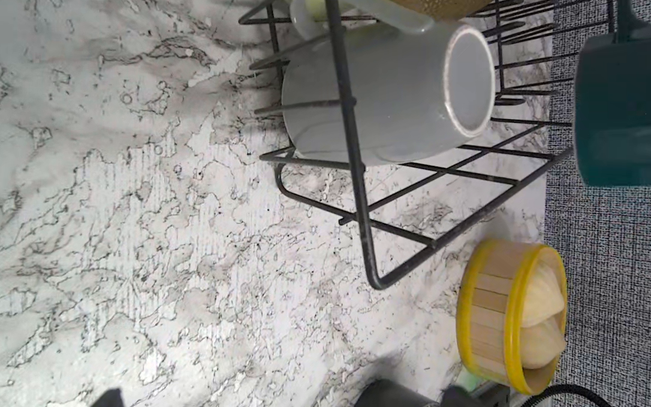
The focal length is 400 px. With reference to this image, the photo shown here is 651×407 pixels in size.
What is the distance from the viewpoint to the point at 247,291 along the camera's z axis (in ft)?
0.898

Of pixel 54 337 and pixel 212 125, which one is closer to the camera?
pixel 54 337

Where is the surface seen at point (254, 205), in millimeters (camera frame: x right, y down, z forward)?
(-50, 1, 273)

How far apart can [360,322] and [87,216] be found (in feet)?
0.804

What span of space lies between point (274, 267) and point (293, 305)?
3.5 cm

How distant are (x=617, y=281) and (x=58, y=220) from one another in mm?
777

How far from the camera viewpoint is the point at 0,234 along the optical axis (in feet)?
0.555

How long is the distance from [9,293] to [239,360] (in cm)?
14.5

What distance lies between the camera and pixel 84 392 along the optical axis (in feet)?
0.662

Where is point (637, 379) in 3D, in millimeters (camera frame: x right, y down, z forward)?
(465, 246, 683)

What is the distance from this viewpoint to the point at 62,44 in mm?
181

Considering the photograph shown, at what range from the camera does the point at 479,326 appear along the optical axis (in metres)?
0.475

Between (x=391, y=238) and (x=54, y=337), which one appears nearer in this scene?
(x=54, y=337)

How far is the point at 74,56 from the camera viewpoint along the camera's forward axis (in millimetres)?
185

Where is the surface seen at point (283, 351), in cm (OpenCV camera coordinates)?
(-3.3, 10.2, 30.2)

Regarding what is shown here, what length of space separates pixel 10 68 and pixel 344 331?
29.1 cm

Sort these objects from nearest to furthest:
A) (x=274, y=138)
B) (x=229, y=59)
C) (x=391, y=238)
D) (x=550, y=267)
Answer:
(x=229, y=59) → (x=274, y=138) → (x=391, y=238) → (x=550, y=267)

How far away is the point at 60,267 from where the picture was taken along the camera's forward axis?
0.619ft

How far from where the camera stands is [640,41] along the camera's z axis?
232 mm

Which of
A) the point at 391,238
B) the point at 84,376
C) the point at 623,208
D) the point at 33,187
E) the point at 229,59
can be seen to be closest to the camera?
the point at 33,187

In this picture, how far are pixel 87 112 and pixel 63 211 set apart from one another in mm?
49

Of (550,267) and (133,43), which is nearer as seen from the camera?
(133,43)

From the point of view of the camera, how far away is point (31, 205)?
17.7 cm
